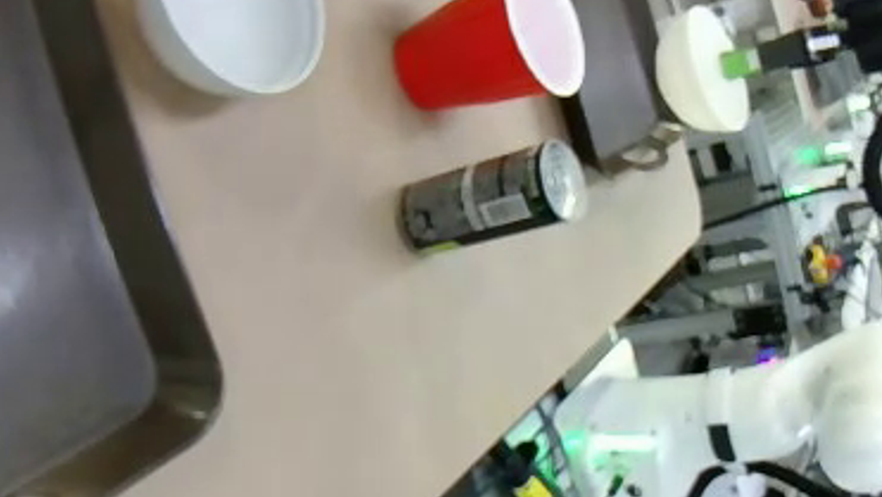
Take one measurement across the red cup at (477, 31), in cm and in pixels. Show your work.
Physical size ≈ 12.8 cm
Endpoints: (397, 40), (577, 22)
Size in the image = sqrt((577 - 397)^2 + (40 - 22)^2) = 181 px
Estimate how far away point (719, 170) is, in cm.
244.1
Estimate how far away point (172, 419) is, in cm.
37.7
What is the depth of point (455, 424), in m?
0.585
